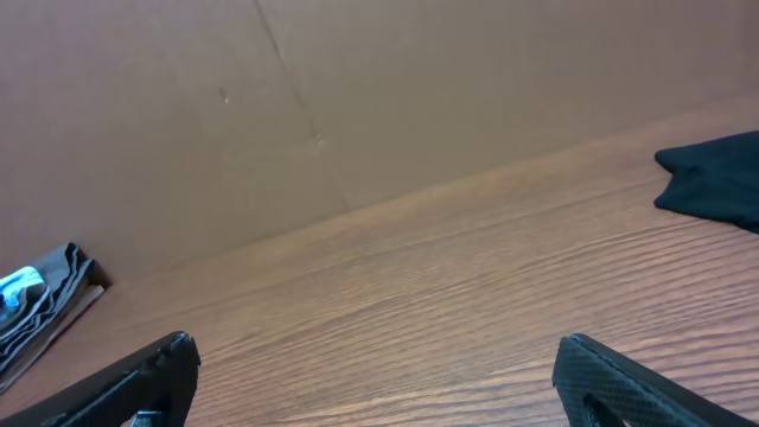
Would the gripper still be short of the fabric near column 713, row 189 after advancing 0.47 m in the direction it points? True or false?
false
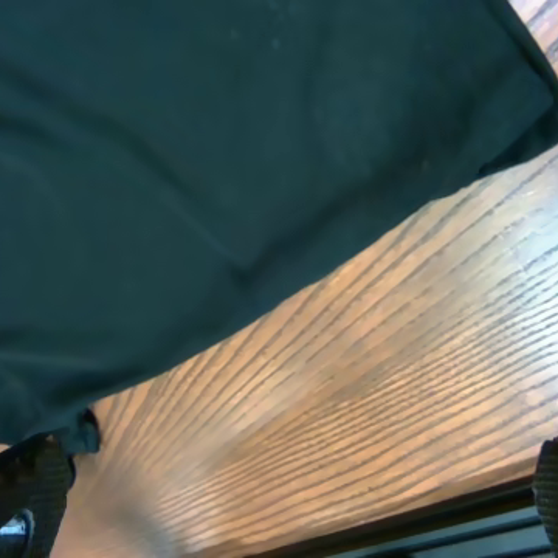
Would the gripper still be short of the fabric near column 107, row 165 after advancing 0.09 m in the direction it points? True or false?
true
